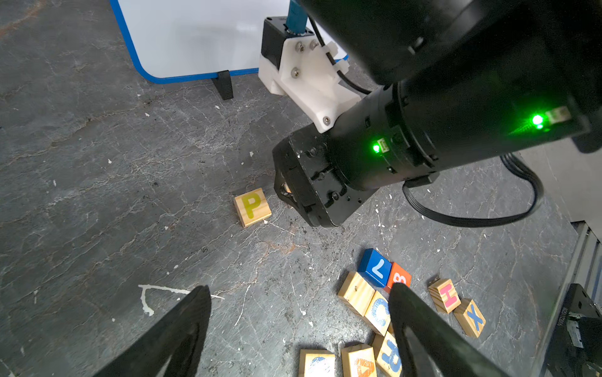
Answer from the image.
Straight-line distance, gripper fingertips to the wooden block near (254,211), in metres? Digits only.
0.130
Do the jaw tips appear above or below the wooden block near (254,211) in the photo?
below
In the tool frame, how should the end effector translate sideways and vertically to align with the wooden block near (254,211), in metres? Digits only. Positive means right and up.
[-0.047, -0.036]
